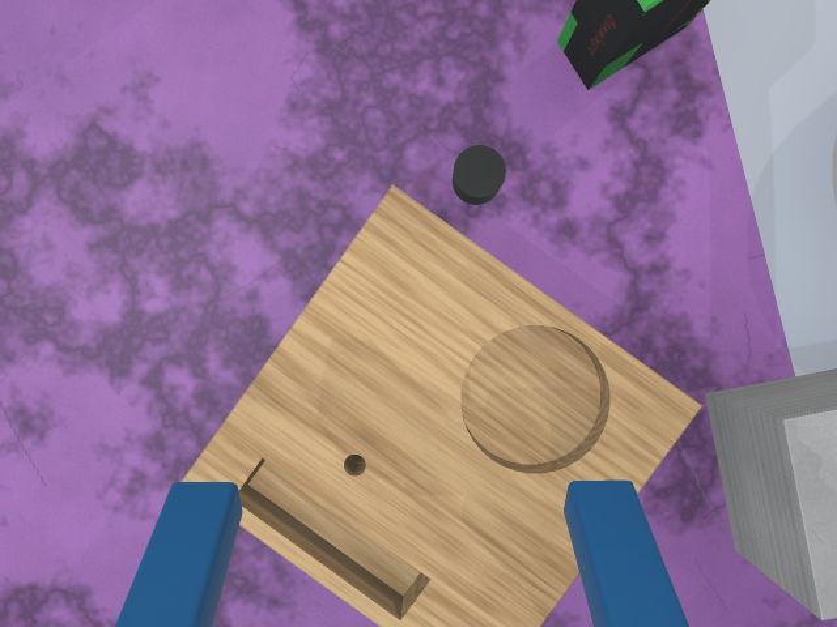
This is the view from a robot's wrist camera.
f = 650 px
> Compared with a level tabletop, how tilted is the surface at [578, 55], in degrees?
90°.
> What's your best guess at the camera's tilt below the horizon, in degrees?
88°.
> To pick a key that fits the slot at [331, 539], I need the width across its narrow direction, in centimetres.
1.6 cm.
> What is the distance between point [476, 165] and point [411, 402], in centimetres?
8.1 cm.
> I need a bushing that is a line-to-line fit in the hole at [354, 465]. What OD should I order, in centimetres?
0.7 cm.
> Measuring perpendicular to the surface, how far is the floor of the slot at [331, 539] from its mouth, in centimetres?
1.7 cm.
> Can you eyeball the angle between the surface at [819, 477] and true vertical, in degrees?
90°.
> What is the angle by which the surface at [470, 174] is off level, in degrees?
0°.
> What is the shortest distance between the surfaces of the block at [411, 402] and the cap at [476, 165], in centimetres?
1.4 cm.
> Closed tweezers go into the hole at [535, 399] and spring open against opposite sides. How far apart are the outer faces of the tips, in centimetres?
4.5 cm.
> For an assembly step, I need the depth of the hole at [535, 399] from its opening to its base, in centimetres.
1.1 cm.
